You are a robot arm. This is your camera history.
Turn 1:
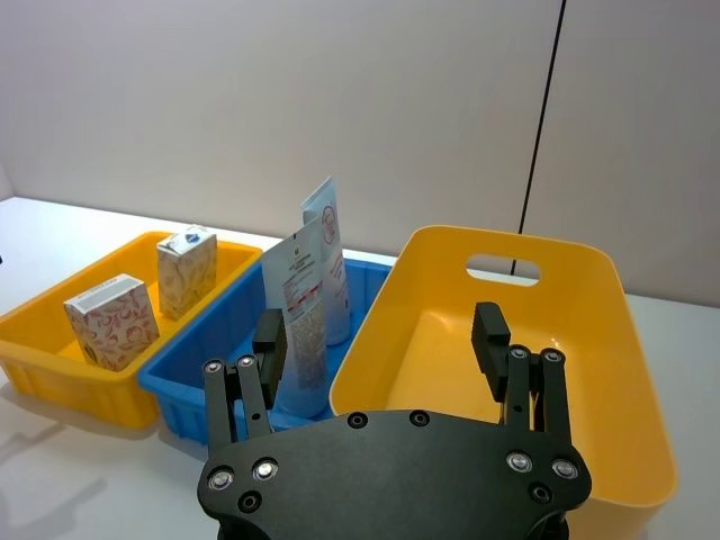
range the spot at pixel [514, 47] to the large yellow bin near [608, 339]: 0.335 m.
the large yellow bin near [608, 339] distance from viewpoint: 0.402 m.
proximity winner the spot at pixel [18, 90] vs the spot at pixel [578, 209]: The spot at pixel [578, 209].
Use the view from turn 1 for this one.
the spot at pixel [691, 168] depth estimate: 0.508 m.
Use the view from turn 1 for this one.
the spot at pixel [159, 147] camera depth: 0.718 m.
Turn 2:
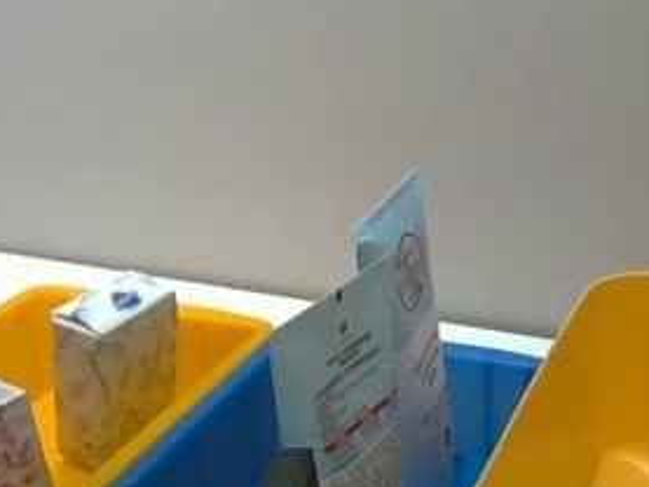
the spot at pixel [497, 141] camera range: 0.627 m.
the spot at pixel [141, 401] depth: 0.536 m.
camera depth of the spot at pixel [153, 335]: 0.530 m.
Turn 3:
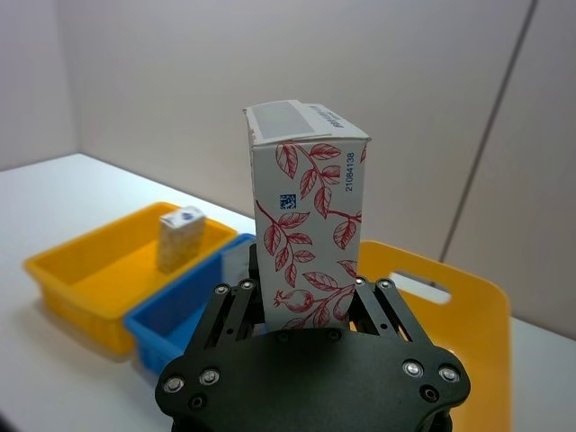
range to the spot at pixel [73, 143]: 0.963 m.
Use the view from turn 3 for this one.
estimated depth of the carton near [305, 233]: 0.119 m.
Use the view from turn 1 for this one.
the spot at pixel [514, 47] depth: 0.499 m.
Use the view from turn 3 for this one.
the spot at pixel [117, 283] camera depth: 0.542 m.
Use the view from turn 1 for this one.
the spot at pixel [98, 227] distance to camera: 0.754 m.
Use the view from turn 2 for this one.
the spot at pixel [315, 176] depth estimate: 0.703 m.
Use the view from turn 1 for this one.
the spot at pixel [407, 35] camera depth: 0.525 m.
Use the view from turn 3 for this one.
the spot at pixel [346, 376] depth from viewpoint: 0.104 m.
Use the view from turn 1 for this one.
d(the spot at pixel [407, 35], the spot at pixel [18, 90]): 0.671 m.
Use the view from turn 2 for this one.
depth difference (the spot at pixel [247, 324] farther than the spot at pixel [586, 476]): 0.082 m.
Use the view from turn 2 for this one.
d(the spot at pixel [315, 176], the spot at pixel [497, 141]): 0.146 m.
